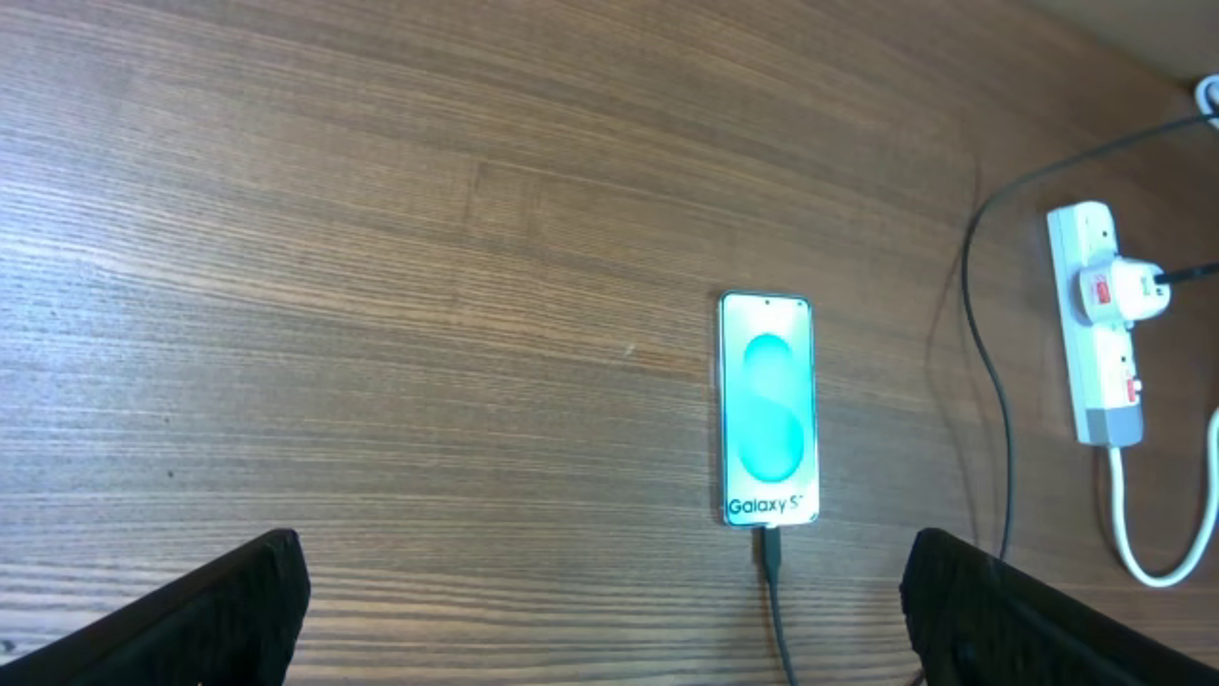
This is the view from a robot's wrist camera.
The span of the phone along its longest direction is 14.5 cm.
